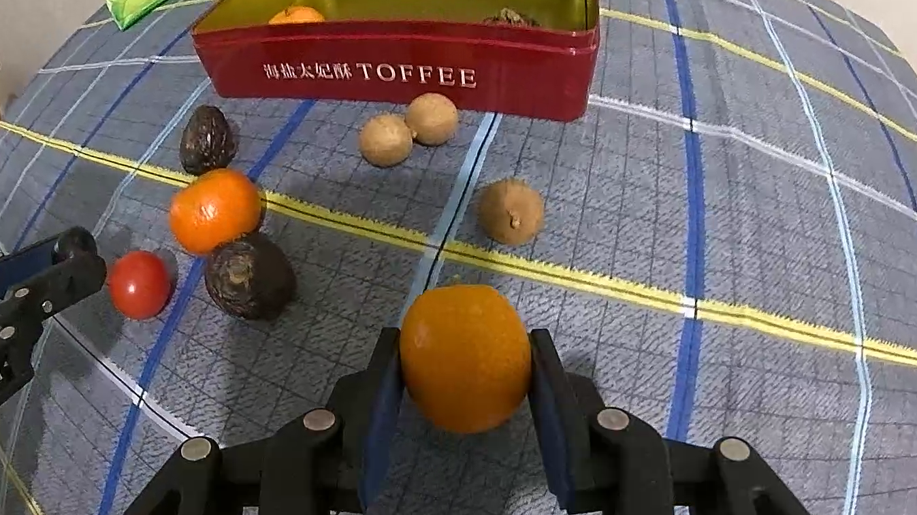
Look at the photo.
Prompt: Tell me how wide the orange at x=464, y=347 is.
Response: 0.033 m

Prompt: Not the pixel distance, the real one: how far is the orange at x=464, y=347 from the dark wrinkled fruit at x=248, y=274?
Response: 0.091 m

